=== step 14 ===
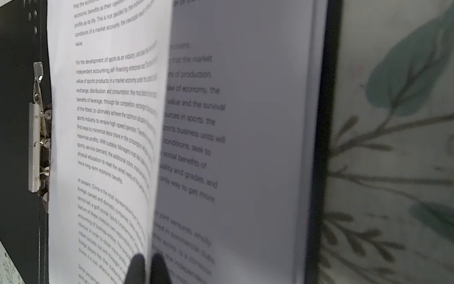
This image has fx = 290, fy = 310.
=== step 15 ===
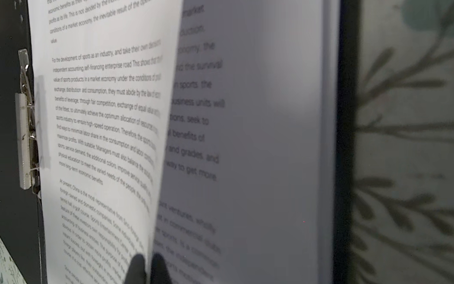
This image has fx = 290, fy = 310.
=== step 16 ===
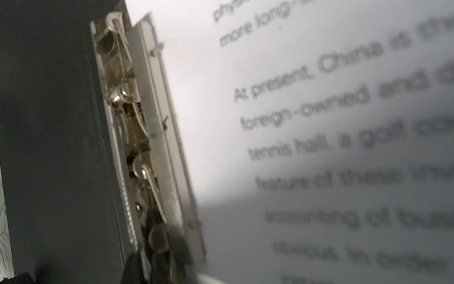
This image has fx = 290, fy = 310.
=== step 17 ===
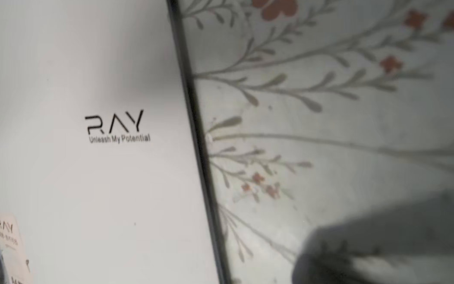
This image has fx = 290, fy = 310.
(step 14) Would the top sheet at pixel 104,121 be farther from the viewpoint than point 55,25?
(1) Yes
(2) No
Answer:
2
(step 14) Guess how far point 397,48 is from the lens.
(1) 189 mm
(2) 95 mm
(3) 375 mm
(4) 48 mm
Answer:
2
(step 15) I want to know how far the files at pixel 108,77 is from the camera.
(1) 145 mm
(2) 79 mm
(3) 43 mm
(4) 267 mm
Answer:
1
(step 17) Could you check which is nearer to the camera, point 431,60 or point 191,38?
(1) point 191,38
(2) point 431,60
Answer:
2
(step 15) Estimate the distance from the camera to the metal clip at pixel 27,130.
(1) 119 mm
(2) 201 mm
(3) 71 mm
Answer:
2
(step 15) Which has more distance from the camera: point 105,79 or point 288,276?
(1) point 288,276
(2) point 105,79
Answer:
2
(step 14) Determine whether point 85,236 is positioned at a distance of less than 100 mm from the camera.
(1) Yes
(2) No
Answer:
2
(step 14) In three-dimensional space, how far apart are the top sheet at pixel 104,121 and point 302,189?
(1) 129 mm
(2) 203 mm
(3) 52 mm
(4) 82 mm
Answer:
1
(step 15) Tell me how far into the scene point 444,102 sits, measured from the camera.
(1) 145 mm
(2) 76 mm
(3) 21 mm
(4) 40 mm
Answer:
2
